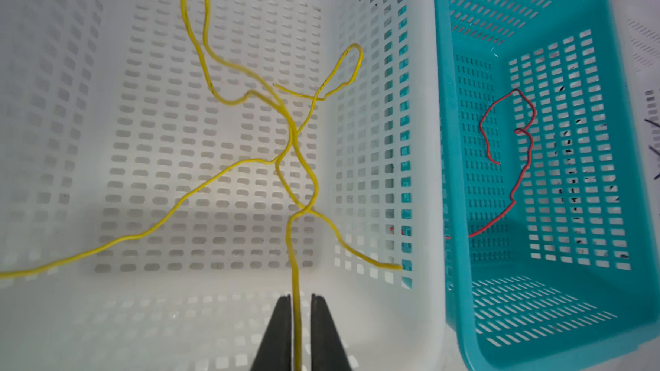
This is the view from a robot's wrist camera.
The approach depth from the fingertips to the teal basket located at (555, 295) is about 11.3 centimeters.
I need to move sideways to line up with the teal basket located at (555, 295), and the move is 26.5 centimeters right.
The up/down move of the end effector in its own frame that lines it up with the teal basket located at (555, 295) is 13.8 centimeters down.
